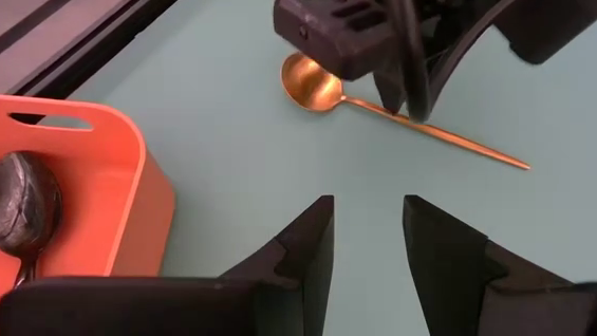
From the fingertips, the distance to the copper spoon handle located at 477,149 comes to 7.5 inches.
The approach-axis offset between the TCP and the black spoon located at 26,184 is 3.7 inches.
The side offset from the fingertips to the black spoon located at 26,184 works out to 8.0 inches left.
